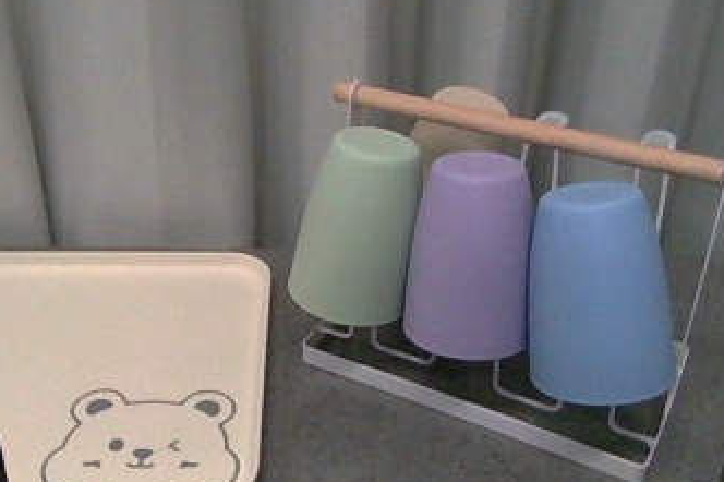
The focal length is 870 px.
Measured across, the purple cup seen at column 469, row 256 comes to 2.6 inches.
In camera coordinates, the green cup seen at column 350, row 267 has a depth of 20.6 inches.
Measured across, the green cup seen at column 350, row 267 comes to 2.6 inches.
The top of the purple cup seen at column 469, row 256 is 6.4 inches above the tabletop.
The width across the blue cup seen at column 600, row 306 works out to 2.7 inches.
